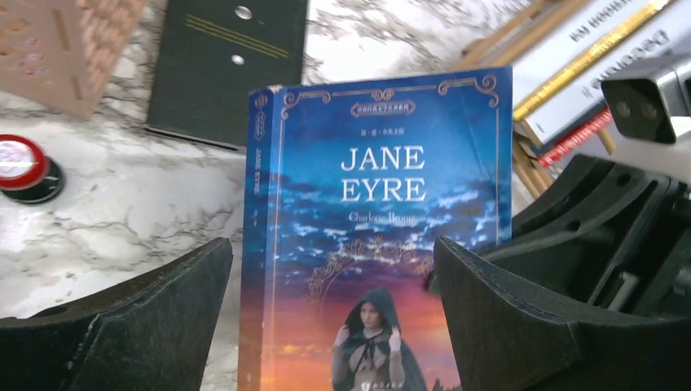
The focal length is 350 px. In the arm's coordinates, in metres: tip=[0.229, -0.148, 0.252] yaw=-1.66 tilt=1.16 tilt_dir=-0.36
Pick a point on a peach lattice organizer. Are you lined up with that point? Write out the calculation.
Peach lattice organizer: at (63, 36)
Going straight down, the gripper lands at: (262, 254)
Gap right in the picture ≈ -0.115 m
Gap up in the picture ≈ 0.117 m
Picture right, in the arm's axes = (cos(yaw), sin(yaw)) = (cos(-1.66), sin(-1.66)) = (-0.089, -0.996)
Picture up, in the arm's axes = (-sin(yaw), cos(yaw)) = (0.996, -0.089)
Move = gap right × picture right + gap up × picture up = -0.115 × (-0.089, -0.996) + 0.117 × (0.996, -0.089) = (0.127, 0.104) m
Target = tip + move = (0.229, -0.148) + (0.127, 0.104) = (0.356, -0.044) m
Length of the move = √(0.127² + 0.104²) = 0.164 m
Lined up (within 0.02 m)? 0.164 ≥ 0.02, so no
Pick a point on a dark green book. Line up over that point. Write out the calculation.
Dark green book: at (231, 44)
Going straight down, the gripper lands at: (262, 254)
Gap right in the picture ≈ 0.000 m
Gap up in the picture ≈ 0.227 m
Picture right, in the arm's axes = (cos(yaw), sin(yaw)) = (cos(-1.66), sin(-1.66)) = (-0.089, -0.996)
Picture up, in the arm's axes = (-sin(yaw), cos(yaw)) = (0.996, -0.089)
Move = gap right × picture right + gap up × picture up = 0.000 × (-0.089, -0.996) + 0.227 × (0.996, -0.089) = (0.226, -0.020) m
Target = tip + move = (0.229, -0.148) + (0.226, -0.020) = (0.455, -0.168) m
Length of the move = √(0.226² + (-0.020)²) = 0.227 m
Lined up already (within 0.02 m)? 0.227 ≥ 0.02, so no
